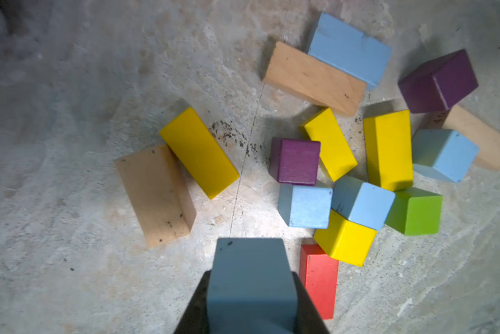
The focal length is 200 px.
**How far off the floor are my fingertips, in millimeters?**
75mm

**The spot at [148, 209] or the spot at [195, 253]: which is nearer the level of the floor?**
The spot at [195, 253]

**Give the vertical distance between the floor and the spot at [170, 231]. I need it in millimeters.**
30mm

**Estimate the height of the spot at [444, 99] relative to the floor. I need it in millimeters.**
29mm

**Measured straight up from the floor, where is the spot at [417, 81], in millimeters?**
17mm

